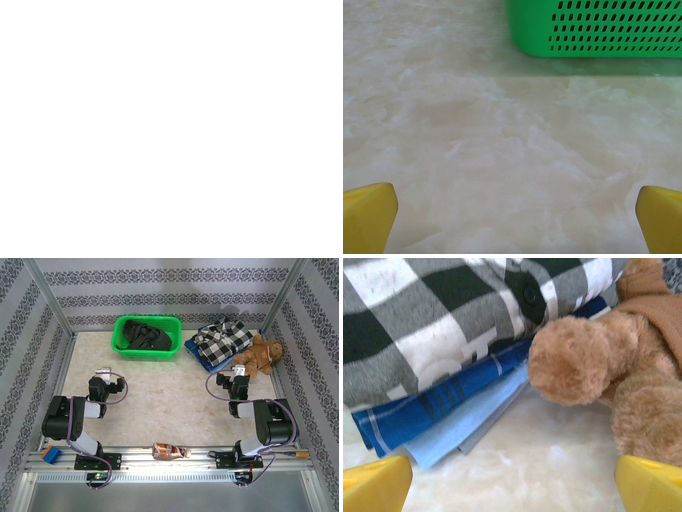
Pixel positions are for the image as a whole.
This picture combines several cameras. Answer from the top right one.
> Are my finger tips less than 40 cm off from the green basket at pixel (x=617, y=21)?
Yes.
